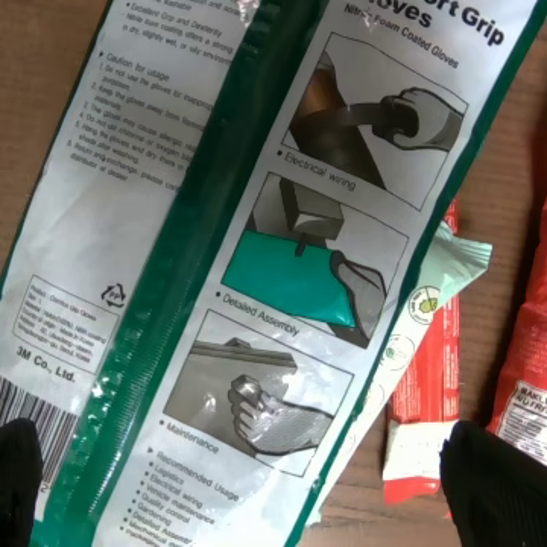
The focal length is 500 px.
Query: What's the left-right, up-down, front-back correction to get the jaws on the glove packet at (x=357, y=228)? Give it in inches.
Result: Relative to the jaws and in their own frame, the glove packet at (x=357, y=228) is 1.5 inches to the right, 0.7 inches up and 2.8 inches forward.
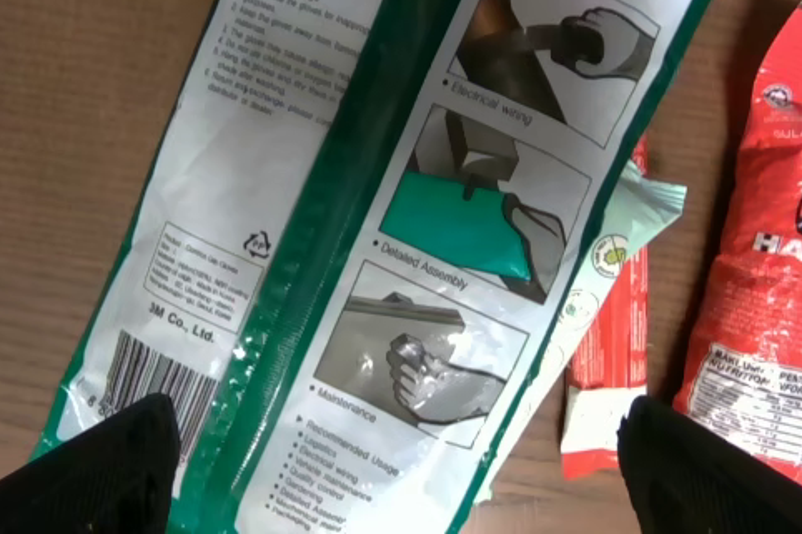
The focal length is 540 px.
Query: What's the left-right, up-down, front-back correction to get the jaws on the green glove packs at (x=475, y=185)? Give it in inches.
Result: Relative to the jaws and in their own frame, the green glove packs at (x=475, y=185) is 0.9 inches to the right, 0.8 inches up and 2.6 inches forward.
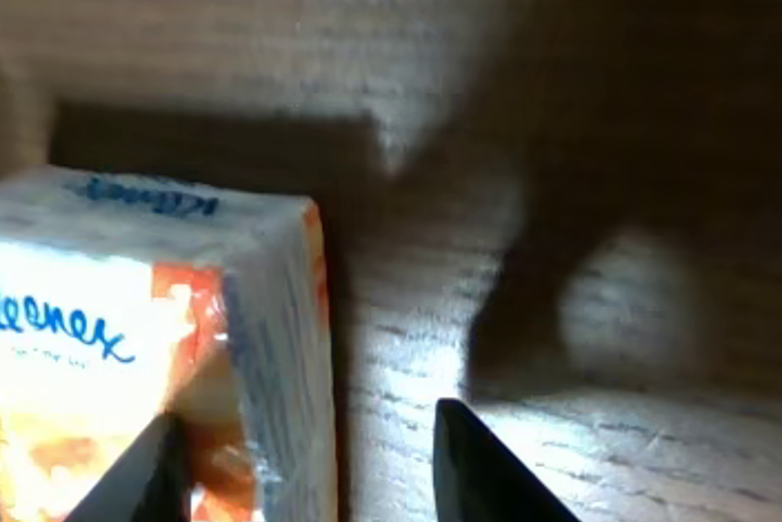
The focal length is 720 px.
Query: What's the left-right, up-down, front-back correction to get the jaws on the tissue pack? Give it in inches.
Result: Relative to the jaws and in their own frame, the tissue pack is 0.8 inches to the left, 0.7 inches up and 0.2 inches forward.
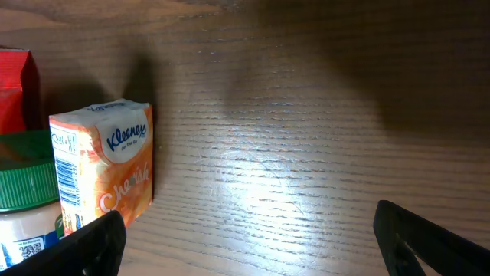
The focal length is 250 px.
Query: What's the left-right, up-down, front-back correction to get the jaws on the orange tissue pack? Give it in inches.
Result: Relative to the jaws and in their own frame, the orange tissue pack is 2.6 inches to the left, 0.3 inches up and 1.3 inches forward.
